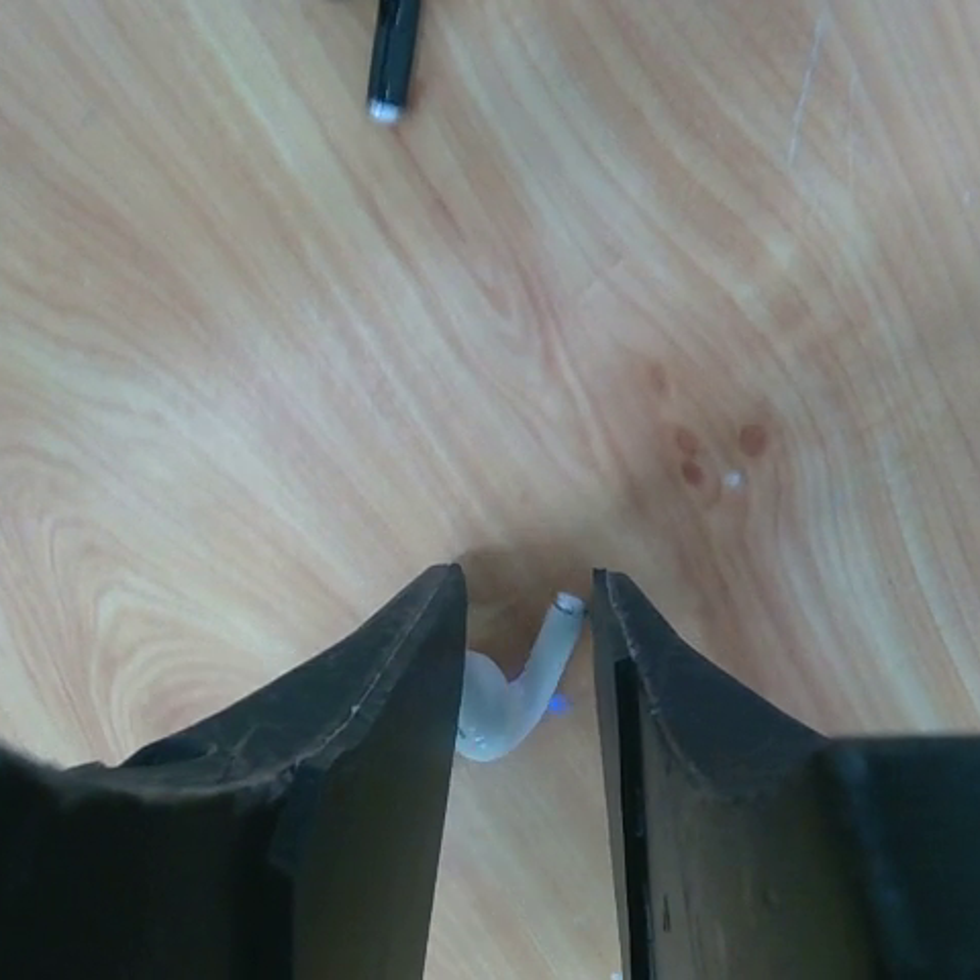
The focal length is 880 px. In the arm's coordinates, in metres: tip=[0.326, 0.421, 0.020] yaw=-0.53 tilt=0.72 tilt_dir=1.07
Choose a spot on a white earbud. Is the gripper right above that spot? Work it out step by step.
White earbud: at (505, 705)
Going straight down, the gripper lands at: (531, 585)
Error right in the picture ~ -0.005 m
Error up in the picture ~ -0.021 m
Picture right, in the arm's axes = (cos(yaw), sin(yaw)) = (cos(-0.53), sin(-0.53)) = (0.863, -0.506)
Picture up, in the arm's axes = (-sin(yaw), cos(yaw)) = (0.506, 0.863)
Move = error right * picture right + error up * picture up = -0.005 * (0.863, -0.506) + (-0.021) * (0.506, 0.863) = (-0.015, -0.016) m
Target = tip + move = (0.326, 0.421) + (-0.015, -0.016) = (0.311, 0.405) m
Length of the move = sqrt((-0.015)**2 + (-0.016)**2) = 0.022 m
Lined up (within 0.02 m)? 0.022 >= 0.02, so no
